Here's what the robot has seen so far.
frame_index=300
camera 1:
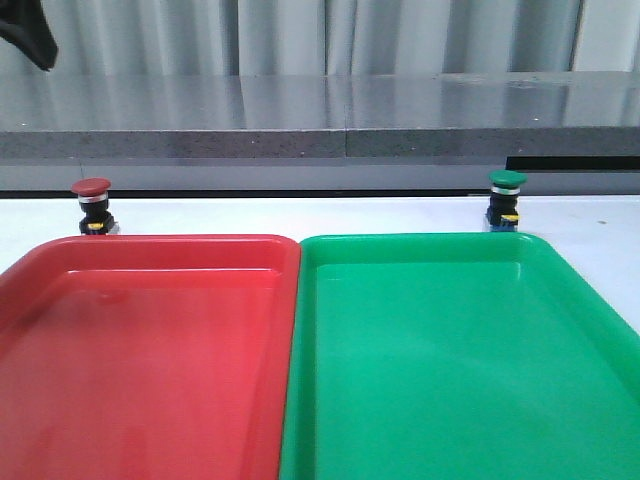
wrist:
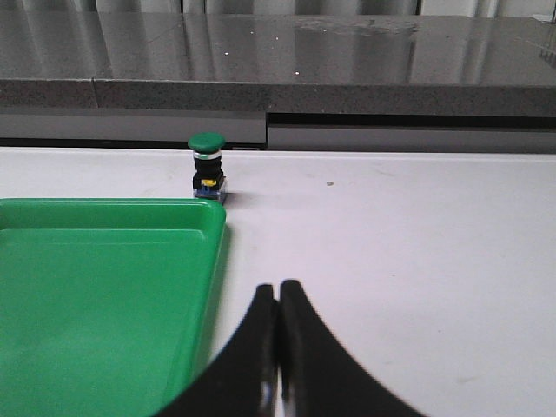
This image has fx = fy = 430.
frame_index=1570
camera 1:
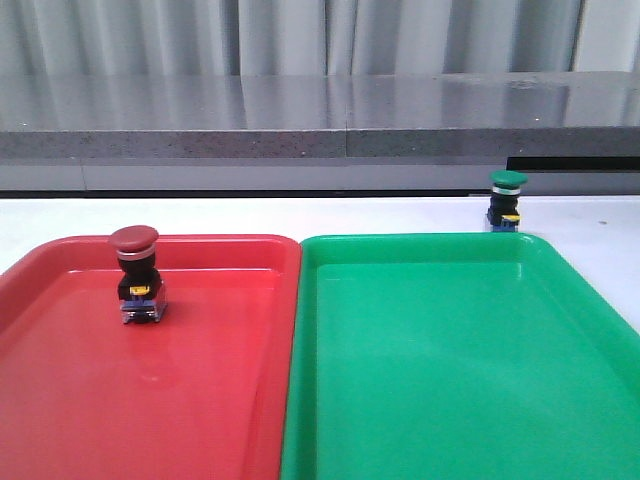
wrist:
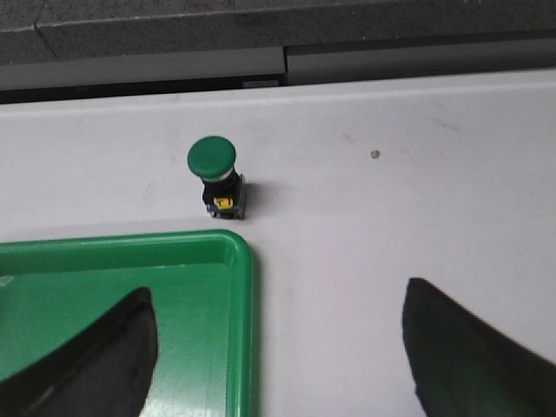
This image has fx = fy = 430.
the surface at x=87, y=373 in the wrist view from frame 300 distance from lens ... 29 cm
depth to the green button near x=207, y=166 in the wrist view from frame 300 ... 45 cm
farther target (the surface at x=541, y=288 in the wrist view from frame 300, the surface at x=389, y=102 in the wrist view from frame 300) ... the surface at x=389, y=102 in the wrist view from frame 300
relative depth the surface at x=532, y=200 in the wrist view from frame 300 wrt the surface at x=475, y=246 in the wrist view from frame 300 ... 7 cm
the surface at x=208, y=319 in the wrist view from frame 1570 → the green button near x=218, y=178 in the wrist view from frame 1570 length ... 11 cm
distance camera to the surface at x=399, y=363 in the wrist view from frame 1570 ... 31 cm
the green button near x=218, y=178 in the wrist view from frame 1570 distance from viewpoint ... 33 cm
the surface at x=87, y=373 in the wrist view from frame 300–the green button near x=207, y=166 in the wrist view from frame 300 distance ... 22 cm
